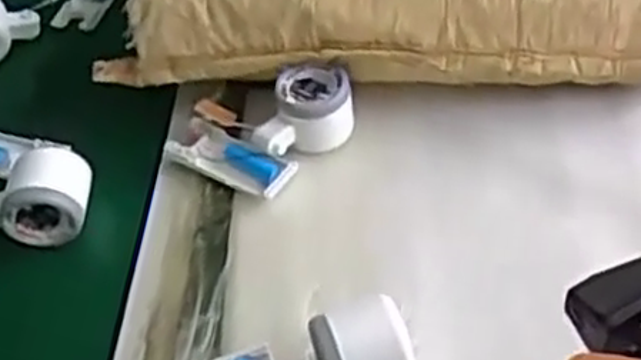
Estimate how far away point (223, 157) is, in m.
0.73
